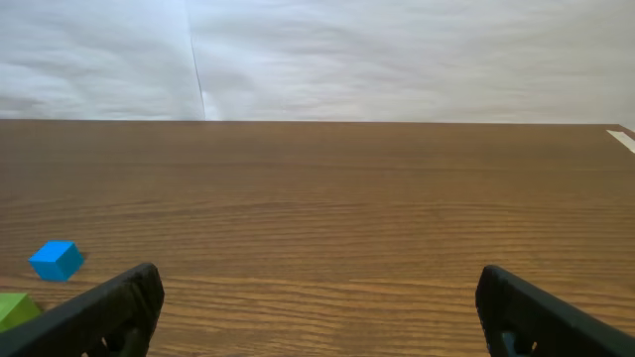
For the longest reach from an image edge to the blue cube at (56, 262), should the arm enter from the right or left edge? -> right
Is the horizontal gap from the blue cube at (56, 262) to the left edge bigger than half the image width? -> no
